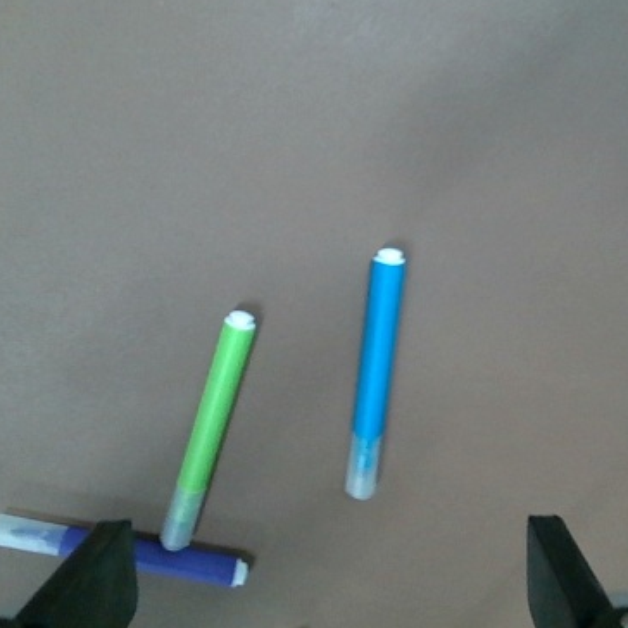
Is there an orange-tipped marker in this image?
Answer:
no
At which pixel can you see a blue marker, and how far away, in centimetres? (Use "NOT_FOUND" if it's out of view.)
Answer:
<375, 371>, 33.7 cm
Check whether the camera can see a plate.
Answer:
no
